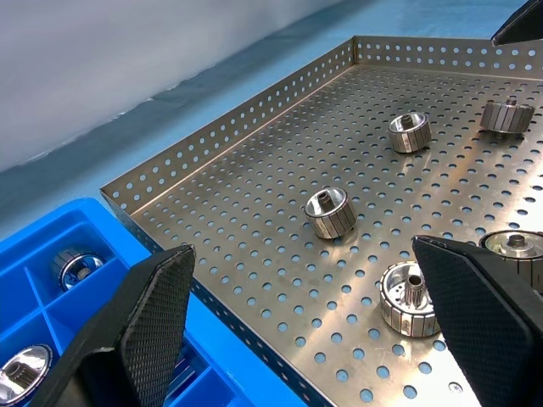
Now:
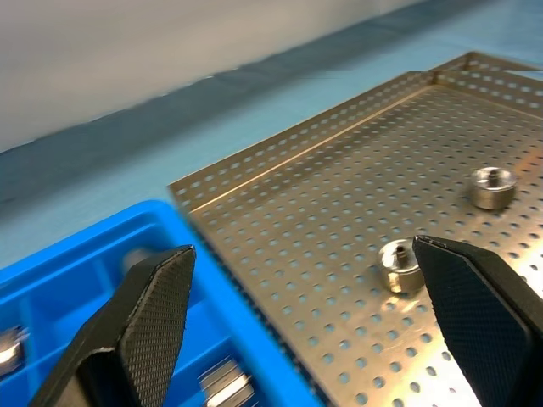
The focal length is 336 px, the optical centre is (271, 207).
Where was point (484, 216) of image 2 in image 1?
[407, 160]
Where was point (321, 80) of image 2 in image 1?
[252, 82]
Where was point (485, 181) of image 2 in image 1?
[400, 126]
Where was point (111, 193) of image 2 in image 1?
hidden
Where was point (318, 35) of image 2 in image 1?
[248, 46]
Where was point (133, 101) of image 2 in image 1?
[74, 133]
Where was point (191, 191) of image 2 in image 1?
[126, 193]
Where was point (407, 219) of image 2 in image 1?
[337, 176]
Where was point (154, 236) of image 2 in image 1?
[85, 236]
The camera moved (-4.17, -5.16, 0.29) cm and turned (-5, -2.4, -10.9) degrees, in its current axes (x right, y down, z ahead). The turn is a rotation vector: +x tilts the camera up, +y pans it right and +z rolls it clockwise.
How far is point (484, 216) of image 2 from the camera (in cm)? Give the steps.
In image 1: (407, 160)
Lens distortion: small
With the camera's turn undone = (407, 160) rotated by (5, 2.4, 10.9) degrees = (435, 158)
Disparity in y = 158 - 216 = -58 px
Pixels from centre = 158 - 207 = -49 px
Depth = (focal length · move down - pixels from centre · move ahead) / disparity = (336 · (-5.16) - (-49) · 0.29) / (-58) = (-1733.76 - (-14.21)) / (-58) = -1719.55 / (-58) = 29.6 cm
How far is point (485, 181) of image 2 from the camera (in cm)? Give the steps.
In image 1: (400, 126)
Lens distortion: small
With the camera's turn undone = (400, 126) rotated by (5, 2.4, 10.9) degrees = (436, 121)
Disparity in y = 121 - 181 = -60 px
Pixels from centre = 121 - 207 = -86 px
Depth = (focal length · move down - pixels from centre · move ahead) / disparity = (336 · (-5.16) - (-86) · 0.29) / (-60) = (-1733.76 - (-24.94)) / (-60) = -1708.82 / (-60) = 28.5 cm
